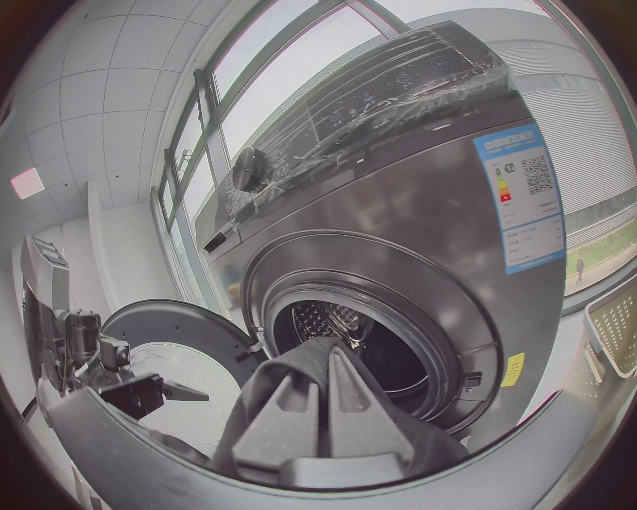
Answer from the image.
### pixel (417, 148) further than 50 mm from cam
yep

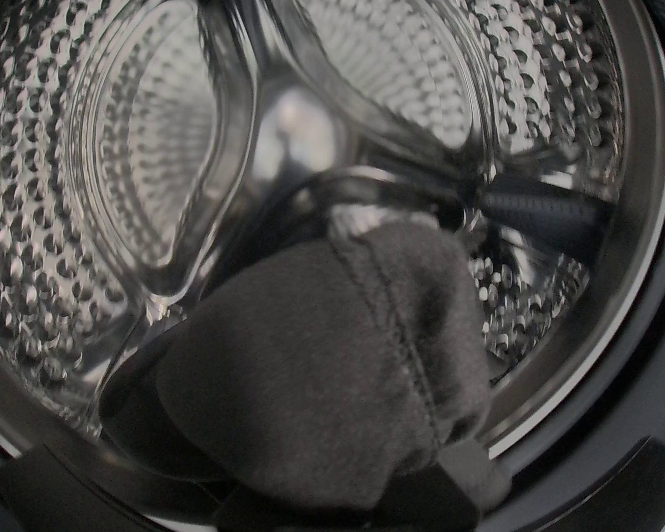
### pixel (293, 82) further than 90 mm from cam
yep

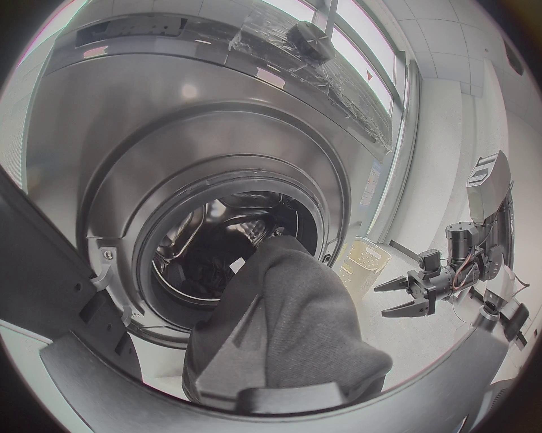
### pixel (194, 193) further than 200 mm from cam
nope

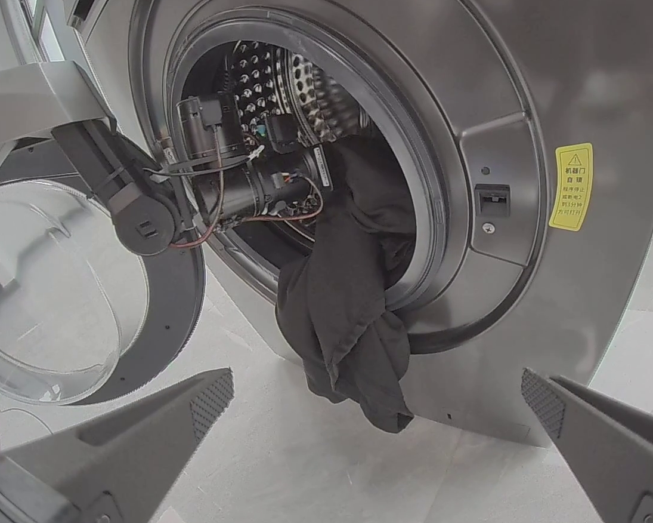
### pixel (190, 65) further than 500 mm from cam
nope

